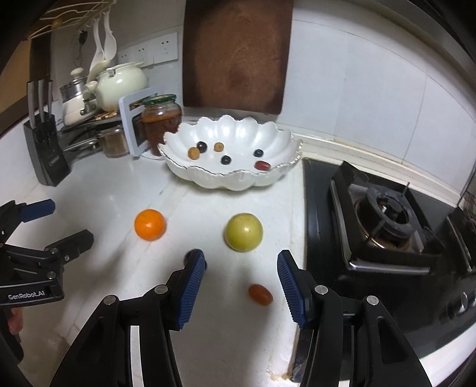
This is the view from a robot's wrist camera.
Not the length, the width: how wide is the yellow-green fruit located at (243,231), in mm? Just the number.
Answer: 46
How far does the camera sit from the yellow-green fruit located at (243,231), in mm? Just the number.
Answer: 210
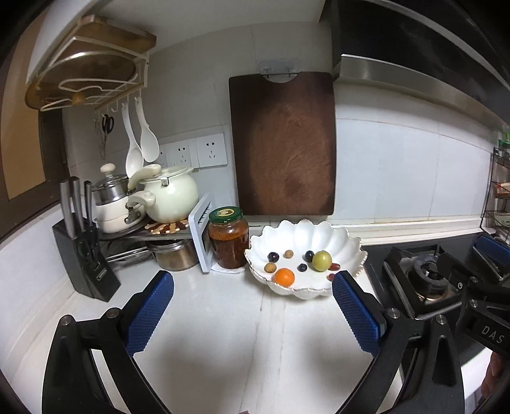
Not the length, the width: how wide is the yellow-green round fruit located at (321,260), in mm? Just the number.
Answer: 48
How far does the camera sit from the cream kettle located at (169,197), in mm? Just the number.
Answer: 436
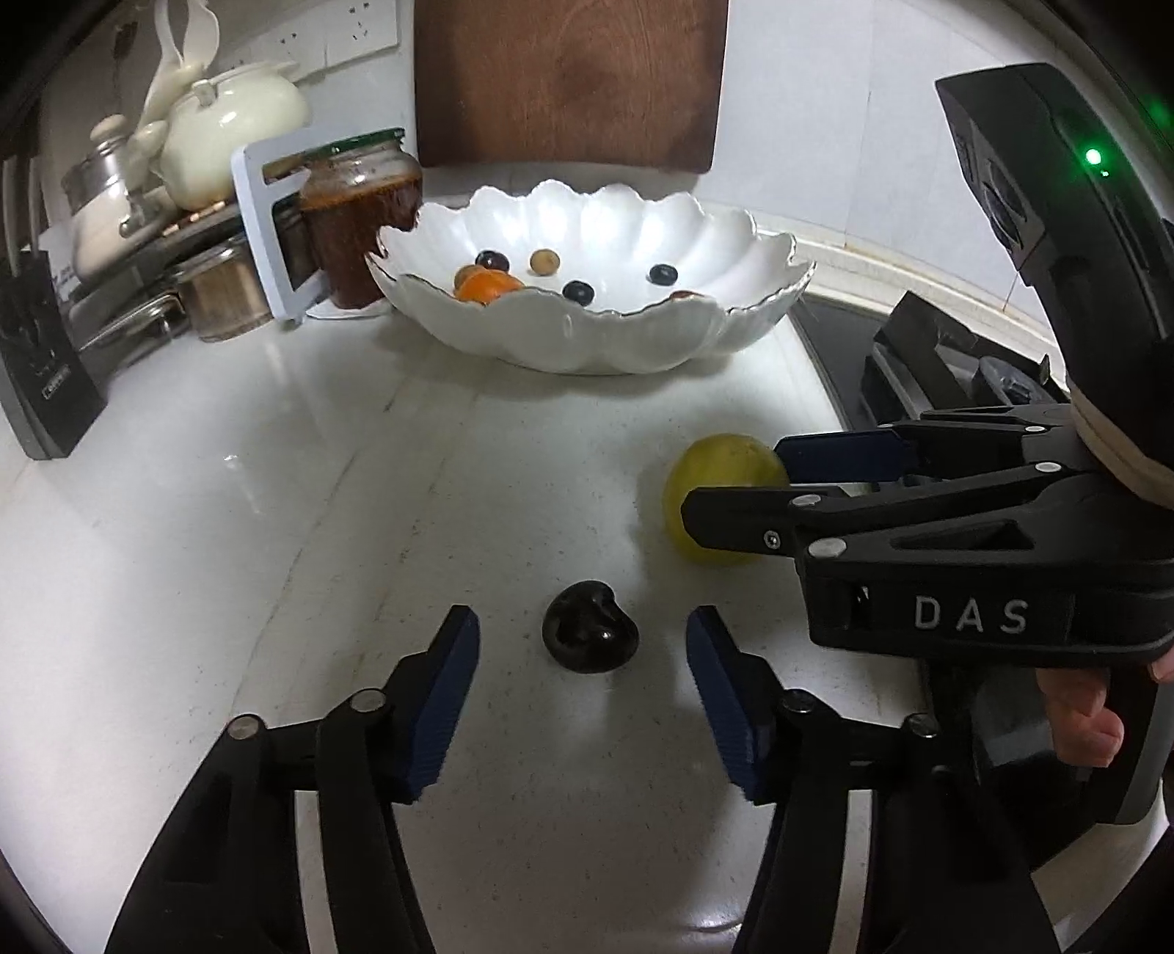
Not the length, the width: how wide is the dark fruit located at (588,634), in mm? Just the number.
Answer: 25
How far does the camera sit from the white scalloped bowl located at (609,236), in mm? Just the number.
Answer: 350
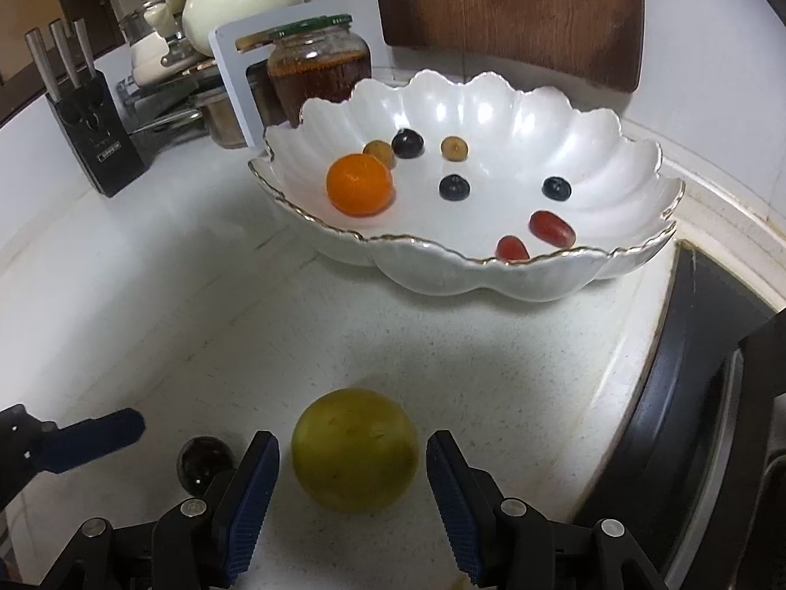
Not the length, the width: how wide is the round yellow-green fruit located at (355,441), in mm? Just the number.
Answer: 44
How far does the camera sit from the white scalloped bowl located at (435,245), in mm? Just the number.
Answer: 116
